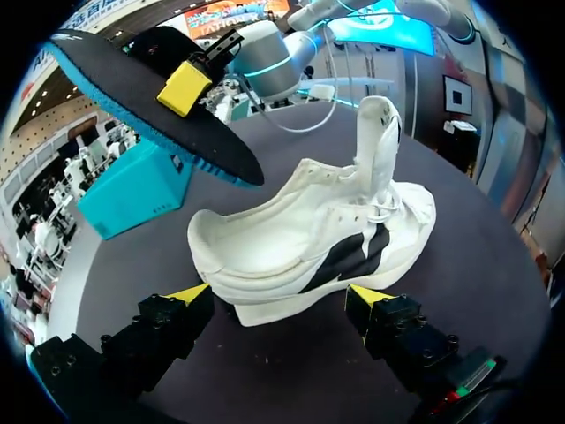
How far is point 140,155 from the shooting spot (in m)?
0.559

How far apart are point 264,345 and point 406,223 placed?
0.627ft

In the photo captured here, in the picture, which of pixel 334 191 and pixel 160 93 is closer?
pixel 160 93

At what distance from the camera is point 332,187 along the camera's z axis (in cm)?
17.3

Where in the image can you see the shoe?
(309, 243)

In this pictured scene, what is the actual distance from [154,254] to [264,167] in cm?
29.6

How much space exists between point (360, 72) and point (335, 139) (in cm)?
378.7

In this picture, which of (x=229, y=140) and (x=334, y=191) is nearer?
(x=229, y=140)

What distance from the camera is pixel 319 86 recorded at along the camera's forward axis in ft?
4.846

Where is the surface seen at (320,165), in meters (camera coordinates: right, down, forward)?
(0.035, -0.045, 0.159)

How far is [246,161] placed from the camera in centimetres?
10.8

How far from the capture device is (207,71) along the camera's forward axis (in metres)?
0.122

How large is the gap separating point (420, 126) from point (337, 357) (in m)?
2.158

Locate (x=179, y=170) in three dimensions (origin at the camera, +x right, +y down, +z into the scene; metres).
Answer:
(-0.247, -0.111, 0.400)

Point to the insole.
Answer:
(133, 98)

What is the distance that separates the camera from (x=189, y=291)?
84mm

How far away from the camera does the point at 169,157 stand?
357 mm

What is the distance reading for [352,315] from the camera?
0.091 m

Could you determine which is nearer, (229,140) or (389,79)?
(229,140)
